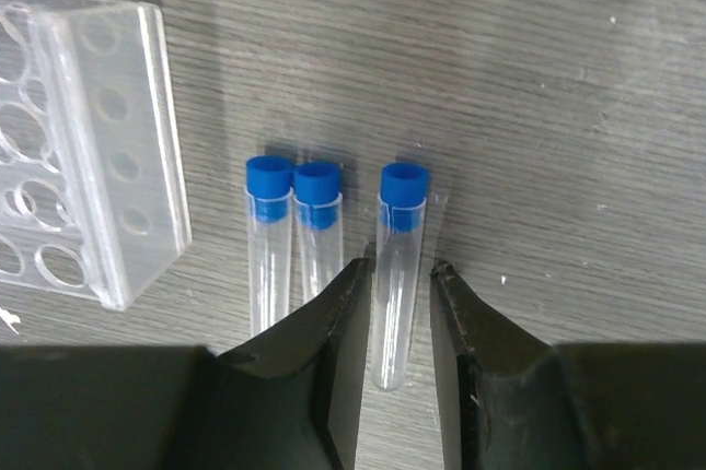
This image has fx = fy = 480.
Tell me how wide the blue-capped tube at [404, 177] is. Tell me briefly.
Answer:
roughly 1.3 cm
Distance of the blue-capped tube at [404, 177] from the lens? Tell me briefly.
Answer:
It's 12.9 cm away.
